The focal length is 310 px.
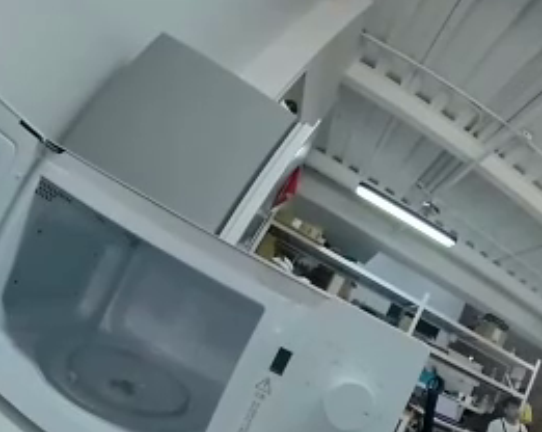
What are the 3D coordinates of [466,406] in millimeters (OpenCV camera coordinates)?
(1650, 1693, 2075)

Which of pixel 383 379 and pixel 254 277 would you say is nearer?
pixel 383 379

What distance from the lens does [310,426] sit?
0.20m

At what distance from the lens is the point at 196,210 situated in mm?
780

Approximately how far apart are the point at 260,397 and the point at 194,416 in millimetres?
190

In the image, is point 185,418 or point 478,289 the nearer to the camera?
point 185,418

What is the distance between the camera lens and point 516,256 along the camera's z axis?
2521mm

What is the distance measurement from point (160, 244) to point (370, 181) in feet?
10.94

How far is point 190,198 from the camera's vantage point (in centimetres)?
78.6

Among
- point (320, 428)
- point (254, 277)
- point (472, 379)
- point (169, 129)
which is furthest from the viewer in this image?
point (472, 379)

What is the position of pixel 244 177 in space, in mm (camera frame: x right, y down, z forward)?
(-64, -90, 807)

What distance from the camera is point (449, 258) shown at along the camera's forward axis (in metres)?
3.12

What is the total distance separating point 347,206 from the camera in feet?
11.80

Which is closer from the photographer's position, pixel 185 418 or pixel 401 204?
pixel 185 418

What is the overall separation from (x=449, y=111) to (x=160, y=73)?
1.91m

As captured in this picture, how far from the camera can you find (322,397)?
19.9 centimetres

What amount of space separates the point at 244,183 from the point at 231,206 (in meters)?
0.06

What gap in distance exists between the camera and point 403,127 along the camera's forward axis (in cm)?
243.9

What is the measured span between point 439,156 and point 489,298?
178.8cm

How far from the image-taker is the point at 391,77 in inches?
85.86

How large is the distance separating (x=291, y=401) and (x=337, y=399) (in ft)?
0.12

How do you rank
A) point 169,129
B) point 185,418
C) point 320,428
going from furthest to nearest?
point 169,129 → point 185,418 → point 320,428

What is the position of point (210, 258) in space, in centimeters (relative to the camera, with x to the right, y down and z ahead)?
(-4.9, 3.3, 26.9)
